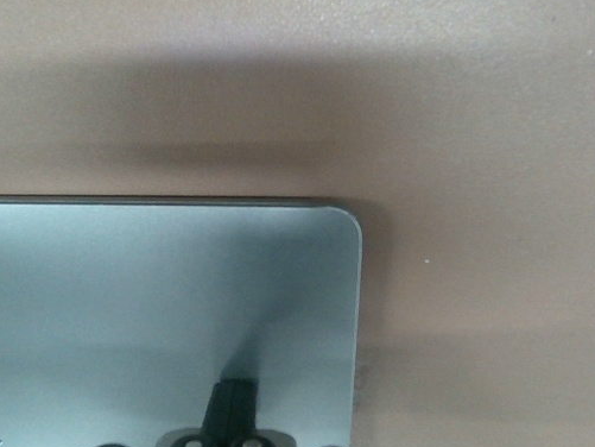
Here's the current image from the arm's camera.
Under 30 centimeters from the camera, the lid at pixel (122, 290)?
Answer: Yes
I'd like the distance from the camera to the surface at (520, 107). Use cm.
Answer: Roughly 13.1 centimeters
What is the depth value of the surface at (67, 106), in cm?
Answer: Roughly 13.6 centimeters
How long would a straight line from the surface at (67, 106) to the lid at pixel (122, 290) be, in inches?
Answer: Roughly 2.4 inches
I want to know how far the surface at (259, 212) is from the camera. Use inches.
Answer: Roughly 5.4 inches
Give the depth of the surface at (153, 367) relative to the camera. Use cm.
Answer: Roughly 15.7 centimeters
